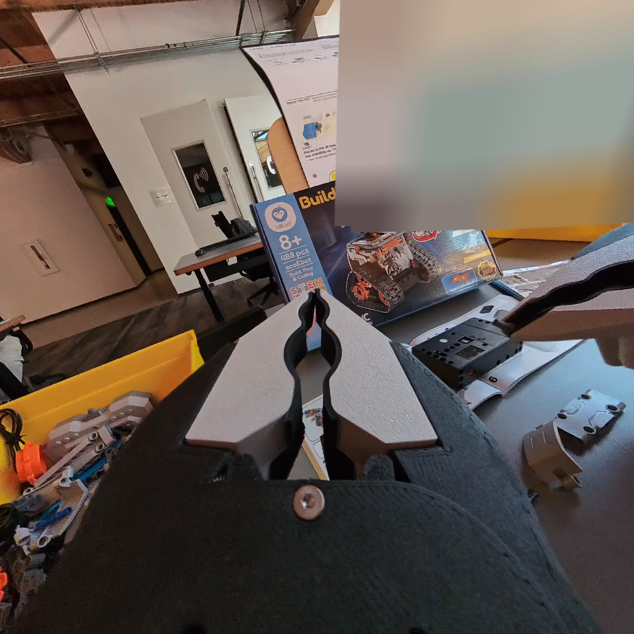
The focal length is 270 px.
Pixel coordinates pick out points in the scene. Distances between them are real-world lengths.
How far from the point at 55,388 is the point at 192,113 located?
14.888ft

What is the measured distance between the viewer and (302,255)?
14.72 inches

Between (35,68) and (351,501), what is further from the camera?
(35,68)

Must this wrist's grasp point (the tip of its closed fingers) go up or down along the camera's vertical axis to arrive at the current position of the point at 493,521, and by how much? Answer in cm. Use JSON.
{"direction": "down", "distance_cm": 5.3}

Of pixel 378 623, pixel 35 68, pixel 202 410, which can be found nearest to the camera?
pixel 378 623

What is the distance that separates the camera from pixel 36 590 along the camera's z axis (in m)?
0.175

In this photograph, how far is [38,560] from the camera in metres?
0.190

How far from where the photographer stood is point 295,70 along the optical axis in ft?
1.528

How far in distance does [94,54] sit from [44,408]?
4565mm

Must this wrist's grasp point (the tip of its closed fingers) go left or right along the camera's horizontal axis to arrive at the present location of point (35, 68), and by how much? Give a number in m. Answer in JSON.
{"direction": "left", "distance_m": 3.036}

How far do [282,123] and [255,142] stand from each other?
13.987 ft

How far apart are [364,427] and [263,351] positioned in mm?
43

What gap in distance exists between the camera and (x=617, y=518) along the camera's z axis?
0.155m

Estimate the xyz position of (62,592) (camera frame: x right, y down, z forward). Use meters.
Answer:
(-0.041, 0.044, 0.043)

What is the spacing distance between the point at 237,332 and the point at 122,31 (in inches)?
191.56

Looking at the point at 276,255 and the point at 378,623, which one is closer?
the point at 378,623

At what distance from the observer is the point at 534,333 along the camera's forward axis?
0.160m

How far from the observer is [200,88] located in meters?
3.559

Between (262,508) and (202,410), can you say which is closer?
(262,508)

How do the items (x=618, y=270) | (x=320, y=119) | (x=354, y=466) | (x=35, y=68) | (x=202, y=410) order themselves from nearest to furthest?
(x=202, y=410) → (x=618, y=270) → (x=354, y=466) → (x=320, y=119) → (x=35, y=68)

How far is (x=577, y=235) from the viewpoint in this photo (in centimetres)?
50.0

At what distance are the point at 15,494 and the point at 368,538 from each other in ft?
1.266

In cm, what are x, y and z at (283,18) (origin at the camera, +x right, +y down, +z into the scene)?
(-46.4, -412.9, 368.6)

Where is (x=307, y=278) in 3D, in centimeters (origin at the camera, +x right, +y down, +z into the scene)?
(-1.3, -5.3, 37.0)

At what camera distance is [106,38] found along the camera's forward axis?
123.17 inches

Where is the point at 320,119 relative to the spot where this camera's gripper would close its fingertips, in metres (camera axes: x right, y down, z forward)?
(0.007, -0.330, 0.311)

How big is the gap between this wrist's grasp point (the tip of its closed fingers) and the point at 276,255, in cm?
23.7
